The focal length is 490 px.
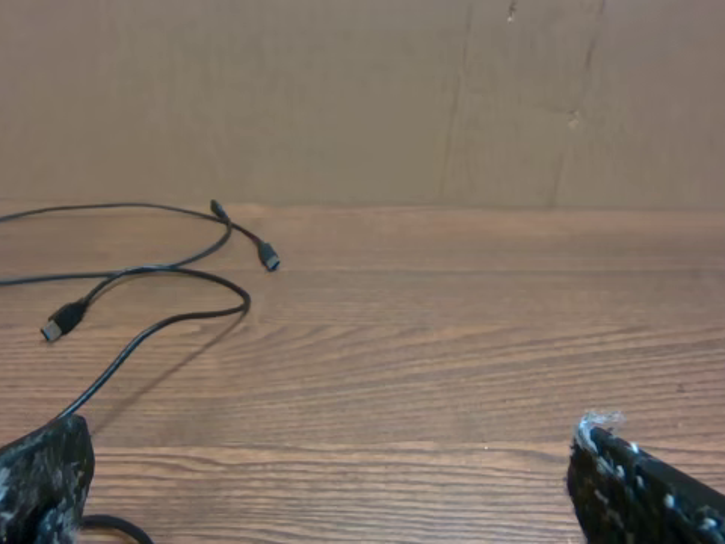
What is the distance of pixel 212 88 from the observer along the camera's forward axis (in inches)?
21.24

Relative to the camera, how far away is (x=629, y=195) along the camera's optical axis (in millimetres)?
651

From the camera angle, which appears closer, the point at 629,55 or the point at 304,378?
the point at 304,378

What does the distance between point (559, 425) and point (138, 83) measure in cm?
52.8

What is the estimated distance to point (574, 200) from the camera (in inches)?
25.50

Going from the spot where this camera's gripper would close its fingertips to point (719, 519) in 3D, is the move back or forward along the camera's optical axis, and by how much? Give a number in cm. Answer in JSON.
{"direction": "back", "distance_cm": 3.2}

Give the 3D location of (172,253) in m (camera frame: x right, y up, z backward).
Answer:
(-0.194, 0.019, -0.491)

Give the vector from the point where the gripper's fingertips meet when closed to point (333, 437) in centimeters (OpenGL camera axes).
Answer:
(-1.3, -6.8, -20.7)

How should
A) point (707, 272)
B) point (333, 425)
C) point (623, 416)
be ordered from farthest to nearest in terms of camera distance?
point (707, 272) → point (623, 416) → point (333, 425)

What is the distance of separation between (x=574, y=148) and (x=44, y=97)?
24.49 inches

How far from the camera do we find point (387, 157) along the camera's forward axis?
1.961ft

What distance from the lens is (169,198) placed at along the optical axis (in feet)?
1.96

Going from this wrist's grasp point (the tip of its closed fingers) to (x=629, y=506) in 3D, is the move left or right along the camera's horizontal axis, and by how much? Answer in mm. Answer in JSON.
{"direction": "right", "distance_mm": 48}

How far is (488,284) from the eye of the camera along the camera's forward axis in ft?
1.55

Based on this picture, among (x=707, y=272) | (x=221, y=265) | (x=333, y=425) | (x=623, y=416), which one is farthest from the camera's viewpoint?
(x=707, y=272)

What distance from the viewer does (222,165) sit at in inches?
22.94

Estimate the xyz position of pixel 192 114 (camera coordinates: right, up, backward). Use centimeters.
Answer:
(-19.5, 18.1, -55.1)

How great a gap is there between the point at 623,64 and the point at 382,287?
1.284 feet

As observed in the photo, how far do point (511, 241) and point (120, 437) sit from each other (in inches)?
17.02

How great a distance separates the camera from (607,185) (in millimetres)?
641

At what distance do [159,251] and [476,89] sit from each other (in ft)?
1.29

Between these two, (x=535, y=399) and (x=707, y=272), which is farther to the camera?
(x=707, y=272)

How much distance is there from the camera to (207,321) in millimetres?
396

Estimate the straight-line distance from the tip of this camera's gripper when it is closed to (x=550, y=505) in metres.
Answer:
0.23

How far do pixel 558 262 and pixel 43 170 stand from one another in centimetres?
59.8

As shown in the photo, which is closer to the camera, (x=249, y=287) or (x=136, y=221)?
(x=249, y=287)

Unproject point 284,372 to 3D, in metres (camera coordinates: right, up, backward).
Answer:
(-0.056, -0.072, -0.350)
